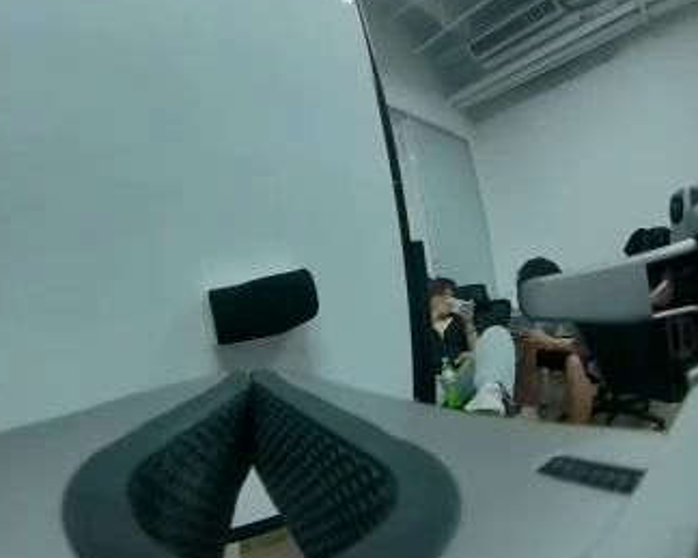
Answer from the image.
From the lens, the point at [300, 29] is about 398 mm away.
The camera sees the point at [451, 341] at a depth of 1866 mm.
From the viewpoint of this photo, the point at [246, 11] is 335 mm away.
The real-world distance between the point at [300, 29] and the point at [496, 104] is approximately 3687 mm.
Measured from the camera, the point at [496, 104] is 3291 mm away.
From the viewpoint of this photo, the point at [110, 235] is 231 mm away.
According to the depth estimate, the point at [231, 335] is 280 mm from the camera.
